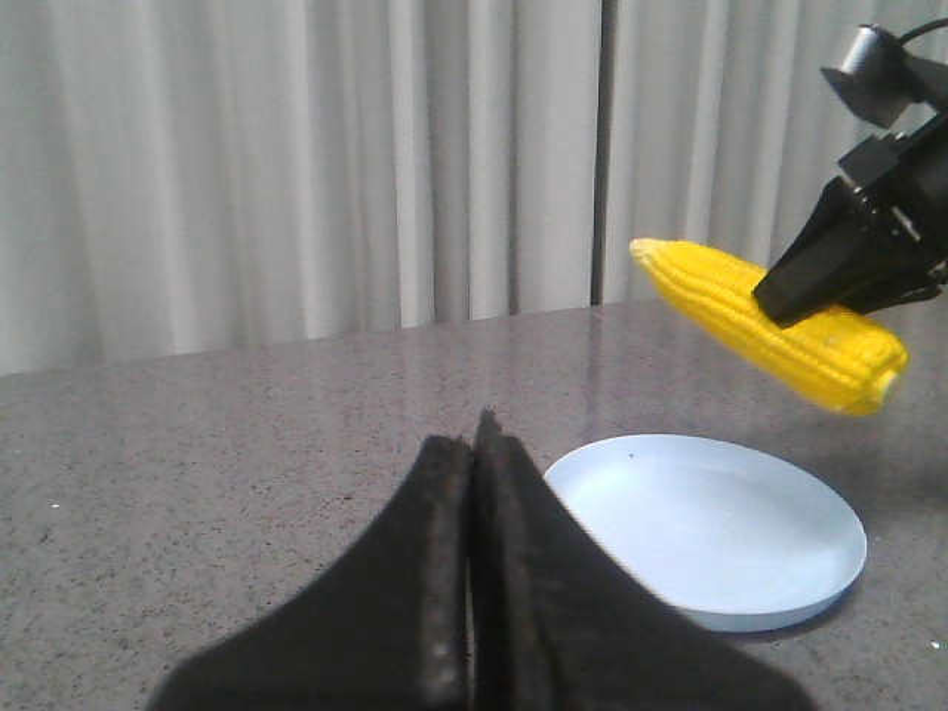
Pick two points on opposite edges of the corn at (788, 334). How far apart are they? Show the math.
True span ≈ 17.5 cm
Edges: (632, 256), (889, 385)
Span in the image = √((889 − 632)² + (385 − 256)²) = 288 px
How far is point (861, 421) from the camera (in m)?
0.584
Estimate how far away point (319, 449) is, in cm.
55.0
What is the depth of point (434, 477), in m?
0.103
